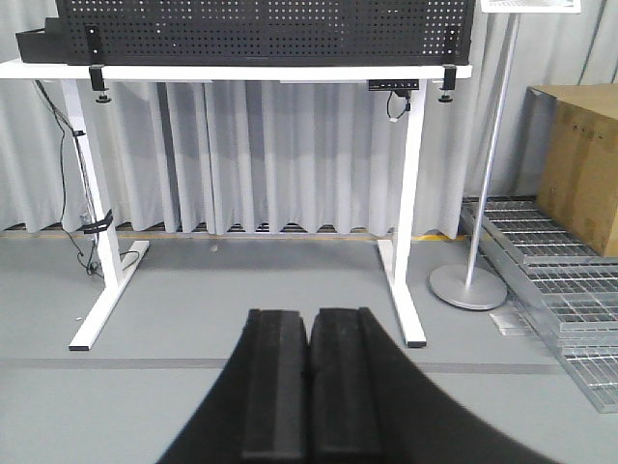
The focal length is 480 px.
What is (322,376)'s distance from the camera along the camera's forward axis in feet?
0.297

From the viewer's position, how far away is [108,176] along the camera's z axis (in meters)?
2.112

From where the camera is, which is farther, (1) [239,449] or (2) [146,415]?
(2) [146,415]

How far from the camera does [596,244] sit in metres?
1.646

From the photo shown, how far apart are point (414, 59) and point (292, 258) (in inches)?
41.19

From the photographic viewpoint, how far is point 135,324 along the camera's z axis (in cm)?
162.0

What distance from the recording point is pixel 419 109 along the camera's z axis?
1.476 meters

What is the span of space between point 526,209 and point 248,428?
85.77 inches

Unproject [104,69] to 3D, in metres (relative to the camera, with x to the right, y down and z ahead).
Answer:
(-0.499, -0.362, 1.177)

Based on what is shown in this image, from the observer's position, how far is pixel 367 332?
0.345 ft

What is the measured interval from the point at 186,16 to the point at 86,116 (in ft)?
1.807

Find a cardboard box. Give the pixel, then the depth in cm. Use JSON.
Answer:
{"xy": [584, 164], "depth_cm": 169.1}

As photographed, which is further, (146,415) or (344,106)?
(344,106)

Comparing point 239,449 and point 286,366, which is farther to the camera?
point 286,366

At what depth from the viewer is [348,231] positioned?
7.127 ft

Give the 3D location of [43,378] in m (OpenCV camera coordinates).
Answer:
(-0.764, 0.465, 1.390)

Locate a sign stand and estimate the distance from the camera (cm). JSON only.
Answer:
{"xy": [468, 286], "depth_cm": 178.5}

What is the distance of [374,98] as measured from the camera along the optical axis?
1.921m

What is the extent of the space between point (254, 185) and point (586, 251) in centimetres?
130.6
